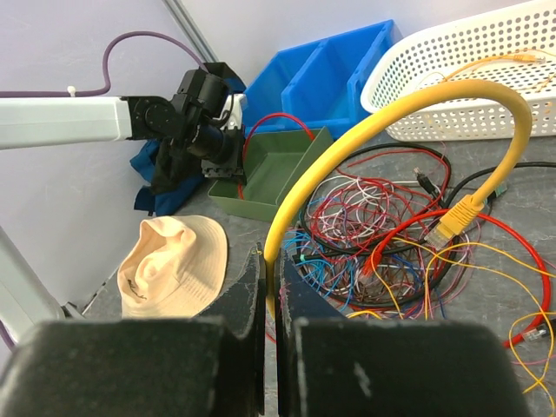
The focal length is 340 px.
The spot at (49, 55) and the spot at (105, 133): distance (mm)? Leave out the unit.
446
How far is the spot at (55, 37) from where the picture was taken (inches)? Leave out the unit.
28.3
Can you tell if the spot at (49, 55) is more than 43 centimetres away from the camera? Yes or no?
Yes
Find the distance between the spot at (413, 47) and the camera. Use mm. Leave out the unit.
631
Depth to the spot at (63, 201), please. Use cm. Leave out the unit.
76.0
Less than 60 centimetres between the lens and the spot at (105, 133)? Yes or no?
Yes
